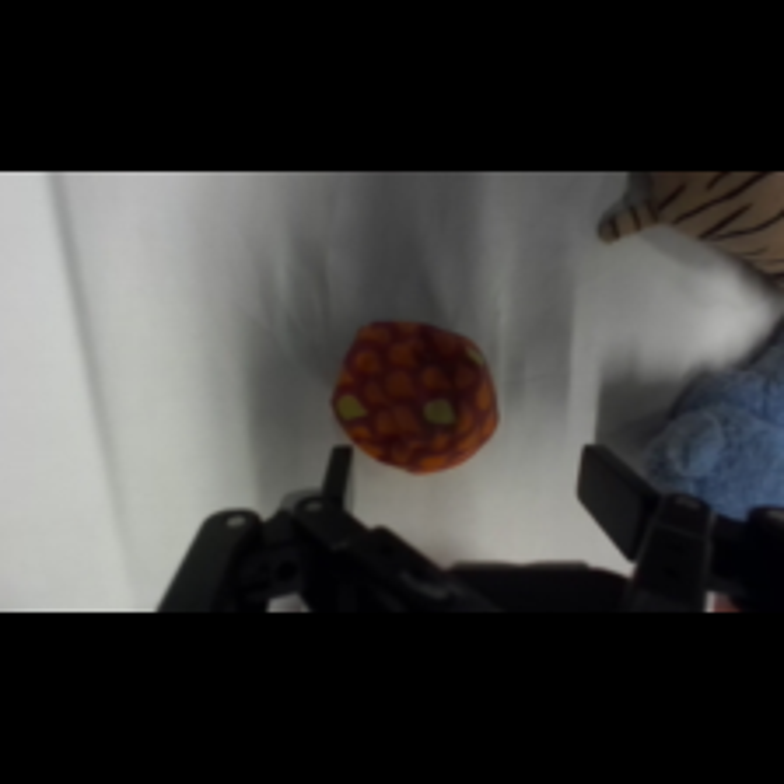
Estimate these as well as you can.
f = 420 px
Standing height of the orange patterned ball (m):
0.052
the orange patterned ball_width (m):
0.063
